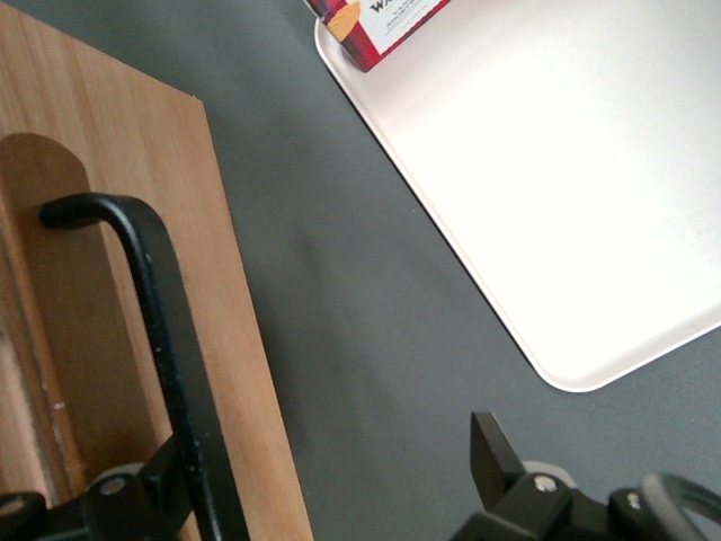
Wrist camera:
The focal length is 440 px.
- How much more depth does the spot at pixel <416, 485> have than the spot at pixel <693, 259>? I need it in cm.
= 7.8
- Please compare the spot at pixel <558, 134> and the spot at pixel <339, 265> and say which is nearer to the camera.
= spot at pixel <558, 134>
- What distance is the spot at pixel <590, 325> from the camera at? I need it in cm.
= 34.7
